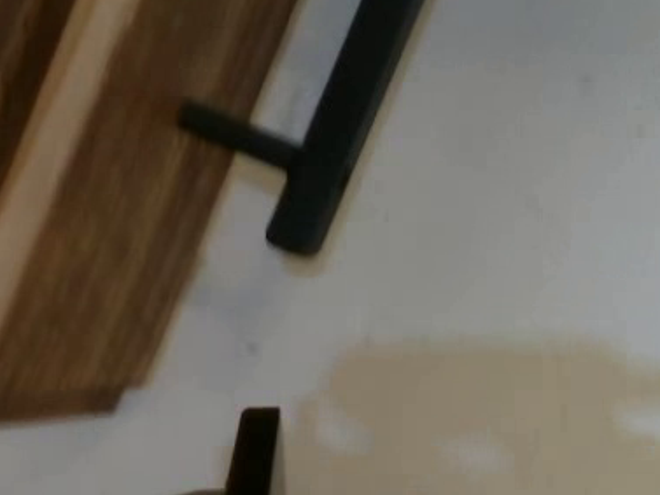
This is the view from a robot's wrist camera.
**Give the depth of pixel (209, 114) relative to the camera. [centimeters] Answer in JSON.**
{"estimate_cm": 32.7}

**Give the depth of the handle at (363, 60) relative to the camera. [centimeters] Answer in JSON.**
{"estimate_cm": 31.0}

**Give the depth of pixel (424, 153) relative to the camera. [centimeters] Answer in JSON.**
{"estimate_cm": 37.4}

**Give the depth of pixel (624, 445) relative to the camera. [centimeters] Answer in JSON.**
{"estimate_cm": 34.7}

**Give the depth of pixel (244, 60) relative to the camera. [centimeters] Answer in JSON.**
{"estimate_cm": 36.1}

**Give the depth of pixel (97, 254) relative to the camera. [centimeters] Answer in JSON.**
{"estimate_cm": 31.6}

